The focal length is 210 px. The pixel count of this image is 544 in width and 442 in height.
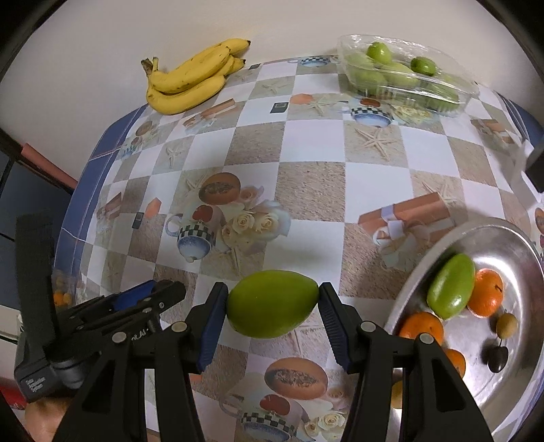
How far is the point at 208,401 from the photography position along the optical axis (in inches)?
5.79

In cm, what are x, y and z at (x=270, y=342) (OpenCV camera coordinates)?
(0.0, 8.9, 15.5)

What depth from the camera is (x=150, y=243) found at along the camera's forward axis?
0.740 ft

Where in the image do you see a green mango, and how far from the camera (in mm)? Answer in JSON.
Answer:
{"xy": [272, 303], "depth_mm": 100}

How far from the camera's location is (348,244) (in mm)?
161

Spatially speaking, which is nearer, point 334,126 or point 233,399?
point 233,399

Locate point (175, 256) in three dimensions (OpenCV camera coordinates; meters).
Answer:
(-0.103, 0.025, 0.208)

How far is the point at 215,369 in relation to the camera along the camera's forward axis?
0.158m

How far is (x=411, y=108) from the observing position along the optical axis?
17.9 centimetres

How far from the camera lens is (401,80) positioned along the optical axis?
0.513 feet

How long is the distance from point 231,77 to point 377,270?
0.388 meters

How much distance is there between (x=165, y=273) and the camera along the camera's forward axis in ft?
0.675

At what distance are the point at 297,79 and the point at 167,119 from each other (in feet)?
0.794

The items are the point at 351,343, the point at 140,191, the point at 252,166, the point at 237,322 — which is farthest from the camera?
the point at 140,191

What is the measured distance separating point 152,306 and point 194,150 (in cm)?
20.3

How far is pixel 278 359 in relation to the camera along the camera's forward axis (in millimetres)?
148

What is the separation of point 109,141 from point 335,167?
1.908 feet

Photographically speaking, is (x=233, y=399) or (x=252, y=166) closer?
(x=233, y=399)
